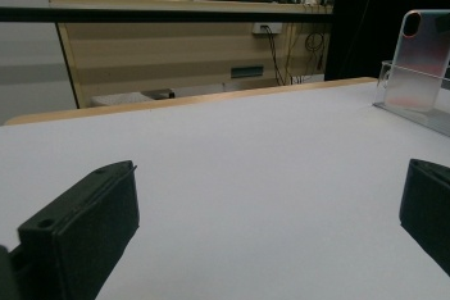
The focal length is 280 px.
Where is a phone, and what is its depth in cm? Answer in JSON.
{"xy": [425, 48], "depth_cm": 41.7}
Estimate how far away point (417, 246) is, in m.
0.203
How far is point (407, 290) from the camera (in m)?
0.172
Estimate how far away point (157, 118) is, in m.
0.393
